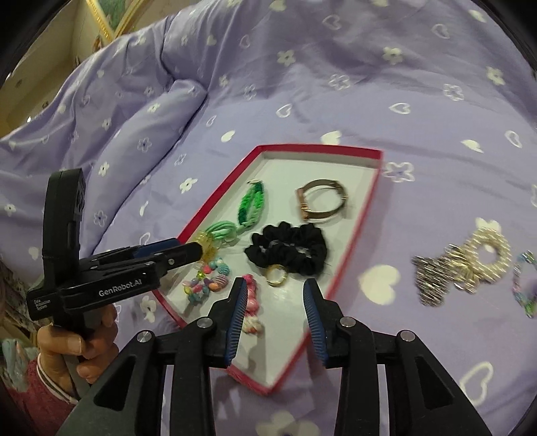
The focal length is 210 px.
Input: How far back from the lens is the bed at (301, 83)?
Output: 14.6 inches from the camera.
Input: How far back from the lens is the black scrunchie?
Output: 7.8 inches from the camera.
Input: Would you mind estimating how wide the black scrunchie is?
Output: Probably around 2.0 inches.
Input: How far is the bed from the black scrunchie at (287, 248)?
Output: Estimated: 15.2 inches.
